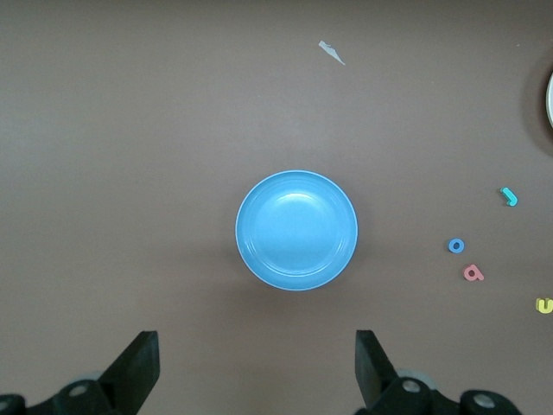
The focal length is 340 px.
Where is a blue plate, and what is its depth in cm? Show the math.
Location: (296, 220)
Edge pixels: (236, 230), (357, 230)
Size in pixels = 357 - 236 = 121 px
Real size ≈ 19.5 cm
Depth = focal length · real size / size in pixels = 340 · 19.5 / 121 = 54.8 cm
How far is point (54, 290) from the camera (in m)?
0.585
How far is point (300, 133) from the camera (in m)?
0.548
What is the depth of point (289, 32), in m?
0.533
